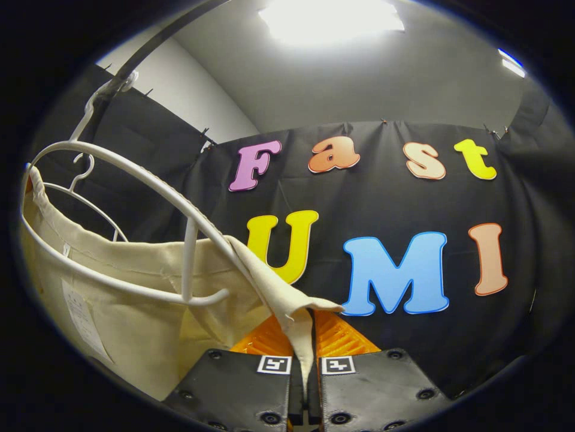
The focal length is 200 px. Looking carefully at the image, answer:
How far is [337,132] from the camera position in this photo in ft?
2.68

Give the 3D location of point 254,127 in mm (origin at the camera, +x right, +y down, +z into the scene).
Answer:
(-436, -1267, 2177)

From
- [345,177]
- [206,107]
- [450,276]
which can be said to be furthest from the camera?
[206,107]

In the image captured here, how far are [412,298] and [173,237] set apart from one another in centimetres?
98.5

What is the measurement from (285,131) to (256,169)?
318 millimetres

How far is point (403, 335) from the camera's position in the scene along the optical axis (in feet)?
1.21

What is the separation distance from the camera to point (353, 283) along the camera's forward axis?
0.50 m

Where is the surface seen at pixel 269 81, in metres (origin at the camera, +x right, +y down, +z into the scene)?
(-0.222, -1.504, 1.442)

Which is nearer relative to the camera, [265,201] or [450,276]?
[450,276]

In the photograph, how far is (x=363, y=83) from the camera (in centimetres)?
131.6

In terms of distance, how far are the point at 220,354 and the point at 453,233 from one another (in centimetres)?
64.6

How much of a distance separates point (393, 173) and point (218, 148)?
1026mm

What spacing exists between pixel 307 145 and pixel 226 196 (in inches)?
18.30

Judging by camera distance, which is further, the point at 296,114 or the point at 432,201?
the point at 296,114

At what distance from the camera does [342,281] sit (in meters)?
0.51

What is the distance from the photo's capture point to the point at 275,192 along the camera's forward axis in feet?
2.51

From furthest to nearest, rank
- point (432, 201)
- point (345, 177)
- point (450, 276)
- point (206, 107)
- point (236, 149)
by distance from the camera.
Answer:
point (206, 107)
point (236, 149)
point (345, 177)
point (432, 201)
point (450, 276)

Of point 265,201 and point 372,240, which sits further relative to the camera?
point 265,201

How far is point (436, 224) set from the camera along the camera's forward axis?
0.46 meters

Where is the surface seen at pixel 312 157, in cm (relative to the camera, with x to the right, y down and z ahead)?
(10.4, -28.8, 79.3)

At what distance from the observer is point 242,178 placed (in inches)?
34.81

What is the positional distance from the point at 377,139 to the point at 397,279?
64.9 centimetres

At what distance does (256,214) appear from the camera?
2.445 ft
